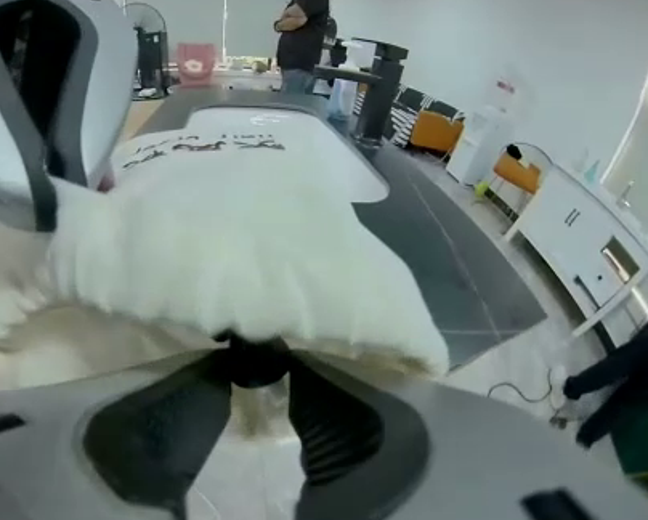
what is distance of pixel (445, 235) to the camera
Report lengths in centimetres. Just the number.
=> 29
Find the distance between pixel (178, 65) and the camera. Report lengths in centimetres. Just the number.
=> 254
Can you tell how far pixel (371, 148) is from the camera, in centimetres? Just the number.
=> 42
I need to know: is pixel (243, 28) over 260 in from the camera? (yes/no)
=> no
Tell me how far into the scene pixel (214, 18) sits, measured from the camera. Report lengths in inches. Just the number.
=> 95
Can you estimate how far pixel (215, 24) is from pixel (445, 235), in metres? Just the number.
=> 4.60
